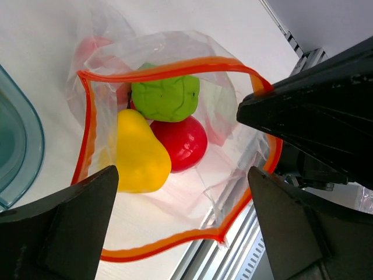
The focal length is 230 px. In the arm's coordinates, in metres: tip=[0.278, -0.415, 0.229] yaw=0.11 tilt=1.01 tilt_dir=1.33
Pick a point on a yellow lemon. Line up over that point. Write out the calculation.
Yellow lemon: at (140, 154)
Spot straight below the gripper: (145, 165)
Gap right in the image ≈ -0.004 m
Gap up in the image ≈ 0.010 m
Image right, in the arm's axes = (cos(yaw), sin(yaw)) = (cos(0.11), sin(0.11)) = (0.994, 0.110)
Image up, in the arm's axes = (-sin(yaw), cos(yaw)) = (-0.110, 0.994)
Move = gap right · image right + gap up · image up = -0.004 · (0.994, 0.110) + 0.010 · (-0.110, 0.994) = (-0.005, 0.010) m
Target = tip + move = (0.278, -0.415) + (-0.005, 0.010) = (0.273, -0.405) m
Distance to move = √((-0.005)² + 0.010²) = 0.011 m
Already lined up (within 0.02 m)? 0.011 < 0.02, so yes
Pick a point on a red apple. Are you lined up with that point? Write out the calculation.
Red apple: at (181, 142)
Spot straight below the gripper: (145, 165)
Gap right in the image ≈ 0.052 m
Gap up in the image ≈ 0.025 m
Image right, in the arm's axes = (cos(yaw), sin(yaw)) = (cos(0.11), sin(0.11)) = (0.994, 0.110)
Image up, in the arm's axes = (-sin(yaw), cos(yaw)) = (-0.110, 0.994)
Move = gap right · image right + gap up · image up = 0.052 · (0.994, 0.110) + 0.025 · (-0.110, 0.994) = (0.049, 0.031) m
Target = tip + move = (0.278, -0.415) + (0.049, 0.031) = (0.327, -0.384) m
Distance to move = √(0.049² + 0.031²) = 0.058 m
Lined up (within 0.02 m)? 0.058 ≥ 0.02, so no
